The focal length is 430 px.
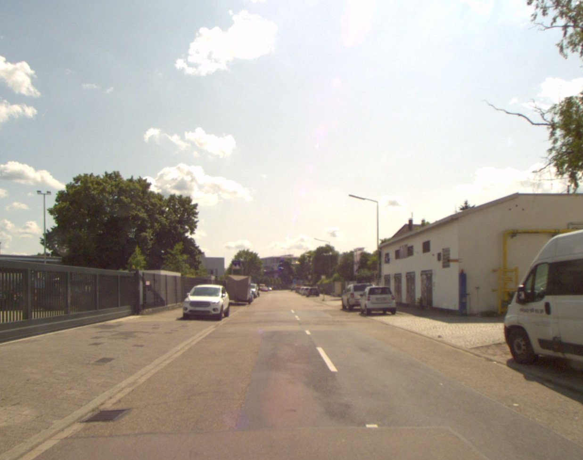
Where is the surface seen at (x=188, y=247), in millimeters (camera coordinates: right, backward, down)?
(-11735, -47902, 2143)

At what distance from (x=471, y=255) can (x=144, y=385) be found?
1728 cm

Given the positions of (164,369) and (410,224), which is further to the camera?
(410,224)

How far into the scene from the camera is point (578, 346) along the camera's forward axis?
677 centimetres

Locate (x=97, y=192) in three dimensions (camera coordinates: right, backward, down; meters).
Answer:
(-18.07, -39.72, -3.34)

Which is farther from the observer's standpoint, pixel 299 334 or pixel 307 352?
pixel 299 334

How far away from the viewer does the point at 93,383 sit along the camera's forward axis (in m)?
7.01

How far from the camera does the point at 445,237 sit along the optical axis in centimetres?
2243

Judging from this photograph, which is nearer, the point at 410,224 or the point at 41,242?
the point at 41,242

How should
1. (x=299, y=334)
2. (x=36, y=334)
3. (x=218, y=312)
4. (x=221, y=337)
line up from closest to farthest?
(x=36, y=334)
(x=221, y=337)
(x=299, y=334)
(x=218, y=312)

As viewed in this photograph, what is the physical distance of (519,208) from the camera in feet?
68.5

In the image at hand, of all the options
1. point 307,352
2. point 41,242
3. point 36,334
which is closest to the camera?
point 307,352

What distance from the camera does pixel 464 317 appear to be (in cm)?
1993

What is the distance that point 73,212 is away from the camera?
38267 millimetres

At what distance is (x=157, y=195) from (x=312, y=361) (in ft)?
134

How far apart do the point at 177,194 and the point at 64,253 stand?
13.5 metres

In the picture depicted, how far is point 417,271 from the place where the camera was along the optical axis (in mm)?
26492

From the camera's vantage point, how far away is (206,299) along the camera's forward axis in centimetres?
1957

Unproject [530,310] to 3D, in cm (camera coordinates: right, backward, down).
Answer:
(438, -800, 151)

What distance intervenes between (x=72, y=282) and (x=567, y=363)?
14029mm

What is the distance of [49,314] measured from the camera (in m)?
12.5

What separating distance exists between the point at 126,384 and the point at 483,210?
18347 mm

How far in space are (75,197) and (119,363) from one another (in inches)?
1383
